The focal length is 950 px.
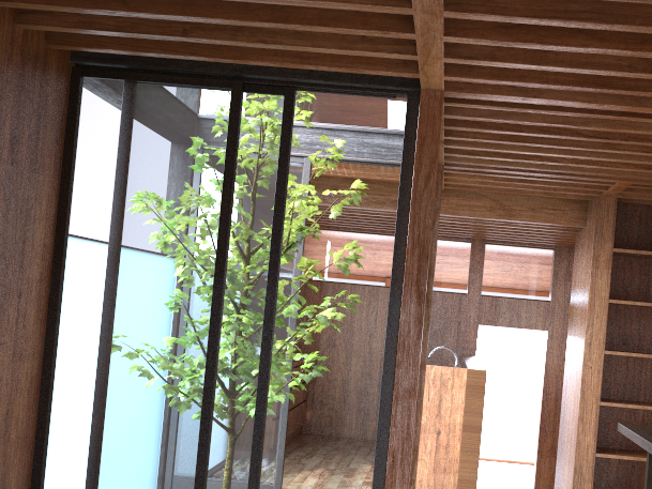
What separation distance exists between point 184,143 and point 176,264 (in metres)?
0.54

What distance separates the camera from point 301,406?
913 cm

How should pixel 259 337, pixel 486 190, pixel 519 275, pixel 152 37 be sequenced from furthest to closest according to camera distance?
pixel 519 275 → pixel 486 190 → pixel 259 337 → pixel 152 37

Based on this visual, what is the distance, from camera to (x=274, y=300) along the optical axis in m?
4.23

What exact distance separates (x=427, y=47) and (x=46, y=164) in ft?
5.74

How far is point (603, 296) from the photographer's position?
6822 mm

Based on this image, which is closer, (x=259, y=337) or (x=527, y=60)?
(x=527, y=60)

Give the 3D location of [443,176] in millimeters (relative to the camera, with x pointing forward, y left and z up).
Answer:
(6681, -832, 483)

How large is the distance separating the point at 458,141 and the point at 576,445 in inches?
105

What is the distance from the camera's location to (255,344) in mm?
4247

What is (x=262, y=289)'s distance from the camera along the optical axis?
4.26m

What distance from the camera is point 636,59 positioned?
11.6 ft

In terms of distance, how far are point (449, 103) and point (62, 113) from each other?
1.72m

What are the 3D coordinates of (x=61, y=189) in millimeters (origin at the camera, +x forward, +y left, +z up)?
(4340, 1163, 238)

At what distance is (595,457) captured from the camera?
23.4 feet

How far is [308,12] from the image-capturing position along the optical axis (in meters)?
3.41

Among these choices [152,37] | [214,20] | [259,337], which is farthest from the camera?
[259,337]

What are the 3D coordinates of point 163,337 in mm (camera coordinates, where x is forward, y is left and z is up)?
(4253, 714, -413)

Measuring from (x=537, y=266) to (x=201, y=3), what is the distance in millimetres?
6583

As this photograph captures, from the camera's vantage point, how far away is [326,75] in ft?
13.8

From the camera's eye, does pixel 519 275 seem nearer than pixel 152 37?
No

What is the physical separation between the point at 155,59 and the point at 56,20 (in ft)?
1.88

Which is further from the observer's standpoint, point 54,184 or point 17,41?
point 54,184
